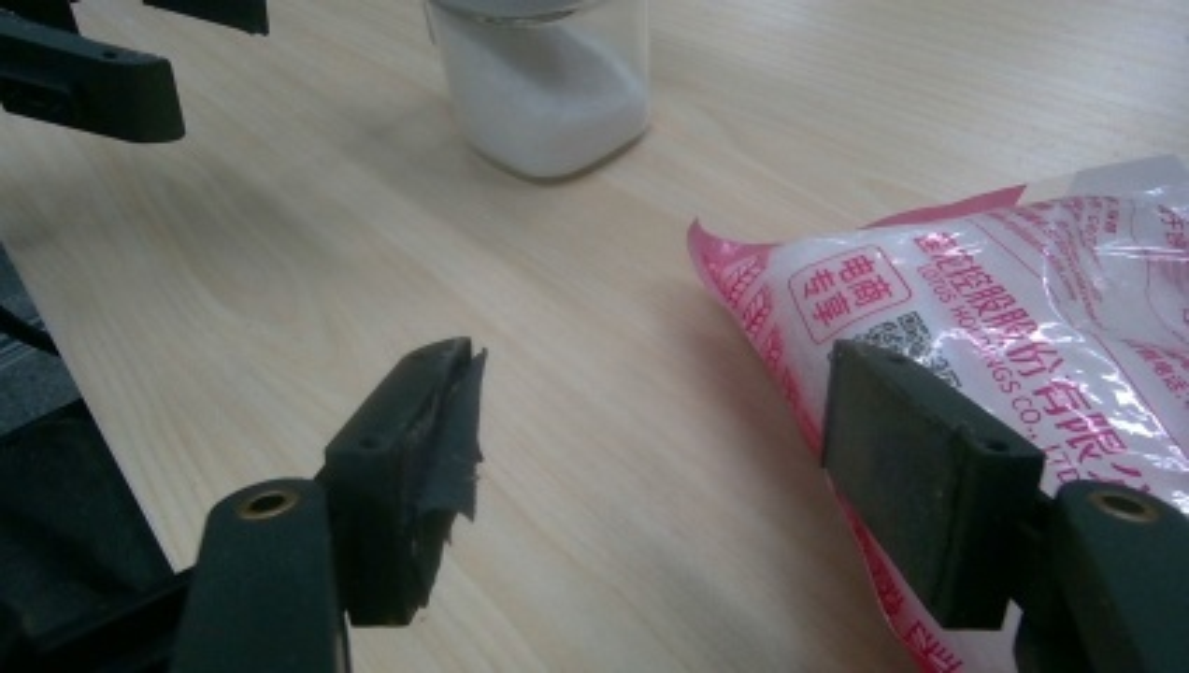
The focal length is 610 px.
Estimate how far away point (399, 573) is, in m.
0.068
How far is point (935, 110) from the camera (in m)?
0.268
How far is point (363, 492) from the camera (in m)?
0.066
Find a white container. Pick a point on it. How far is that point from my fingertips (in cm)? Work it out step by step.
Where the fingertips would meet: pixel (641, 372), depth ≈ 11.2 cm
White container: pixel (542, 57), depth ≈ 21.6 cm
Forward = object depth − fingertip depth = 21.6 − 11.2 = 10.4 cm
Right of the fingertips ≈ -2.7 cm
Down from the fingertips ≈ -10.6 cm
Total distance = √(forward² + right² + down²) = √(10.4² + (-2.7)² + (-10.6)²) = 15.1 cm
